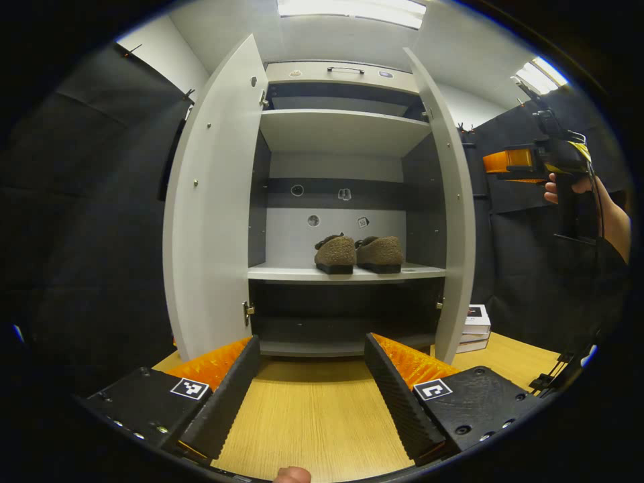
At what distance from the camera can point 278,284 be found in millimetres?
693

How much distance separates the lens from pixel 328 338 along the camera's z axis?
52.3 centimetres

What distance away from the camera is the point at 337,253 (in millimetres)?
442

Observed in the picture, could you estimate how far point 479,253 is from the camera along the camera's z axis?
92.5 cm

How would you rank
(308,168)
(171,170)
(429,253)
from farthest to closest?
1. (308,168)
2. (429,253)
3. (171,170)

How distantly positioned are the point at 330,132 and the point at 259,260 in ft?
1.63

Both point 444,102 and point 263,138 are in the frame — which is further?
point 263,138

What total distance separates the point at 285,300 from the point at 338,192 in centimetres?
45.9

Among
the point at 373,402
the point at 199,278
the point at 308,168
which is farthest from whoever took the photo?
the point at 308,168

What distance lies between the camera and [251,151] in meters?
0.44

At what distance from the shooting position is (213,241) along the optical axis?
28.7 centimetres

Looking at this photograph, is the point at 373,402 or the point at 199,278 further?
the point at 373,402

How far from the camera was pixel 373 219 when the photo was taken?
2.414ft

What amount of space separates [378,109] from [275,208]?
56.3 cm

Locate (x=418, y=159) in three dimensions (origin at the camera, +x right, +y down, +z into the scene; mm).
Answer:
(308, -297, 587)

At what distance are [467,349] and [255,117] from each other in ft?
3.02

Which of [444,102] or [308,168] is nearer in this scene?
[444,102]

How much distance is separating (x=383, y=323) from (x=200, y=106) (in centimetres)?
73.6

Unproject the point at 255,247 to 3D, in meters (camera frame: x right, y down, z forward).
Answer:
(-0.186, 0.020, 0.583)

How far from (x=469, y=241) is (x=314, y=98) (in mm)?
681

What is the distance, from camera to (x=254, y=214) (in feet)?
1.82

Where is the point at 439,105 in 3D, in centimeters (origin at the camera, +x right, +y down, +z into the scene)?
(30.9, -40.9, 39.3)

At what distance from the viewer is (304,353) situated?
444mm
